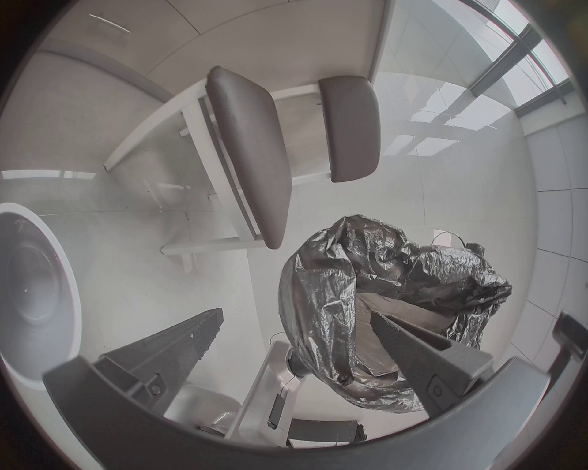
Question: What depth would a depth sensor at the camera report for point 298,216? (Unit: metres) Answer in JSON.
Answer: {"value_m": 0.981}

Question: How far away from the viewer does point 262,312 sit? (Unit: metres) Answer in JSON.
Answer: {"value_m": 1.140}

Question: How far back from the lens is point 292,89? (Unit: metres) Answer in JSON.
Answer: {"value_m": 0.408}

